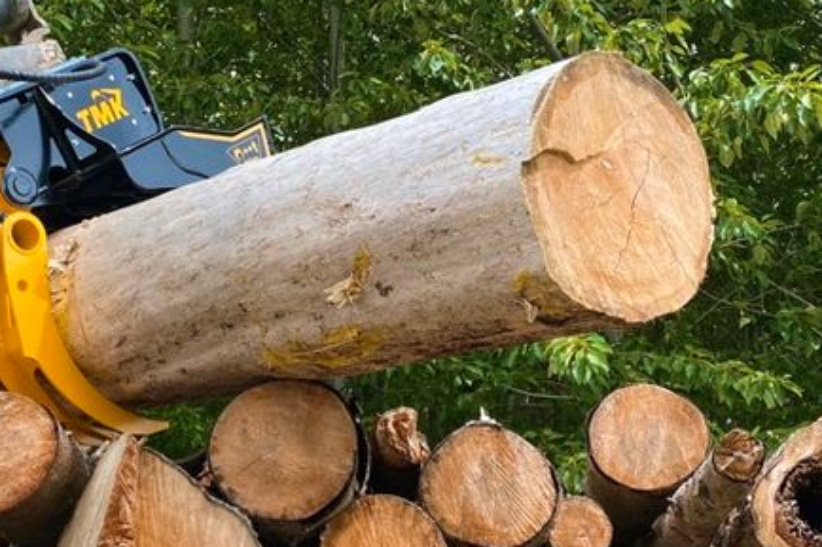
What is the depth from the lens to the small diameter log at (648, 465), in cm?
310.2
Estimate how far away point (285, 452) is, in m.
2.609
